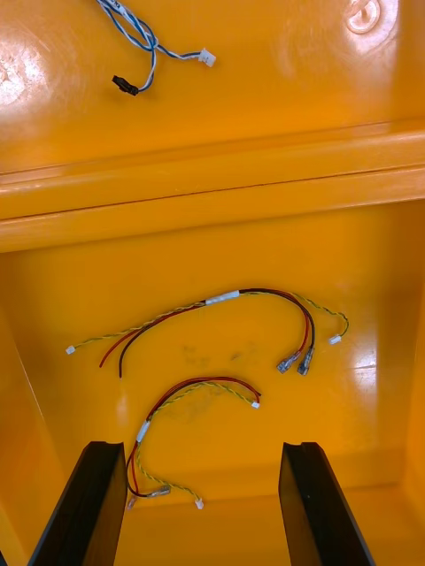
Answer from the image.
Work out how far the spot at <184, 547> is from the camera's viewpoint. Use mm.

Around 291 millimetres.

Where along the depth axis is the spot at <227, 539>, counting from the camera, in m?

Depth: 0.294 metres.

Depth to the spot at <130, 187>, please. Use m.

Roughly 0.156 metres.

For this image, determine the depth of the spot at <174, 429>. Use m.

That's 0.287 metres.

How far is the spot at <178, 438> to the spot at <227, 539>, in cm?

That's roughly 9.8 centimetres.

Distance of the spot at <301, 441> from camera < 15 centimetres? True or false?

false

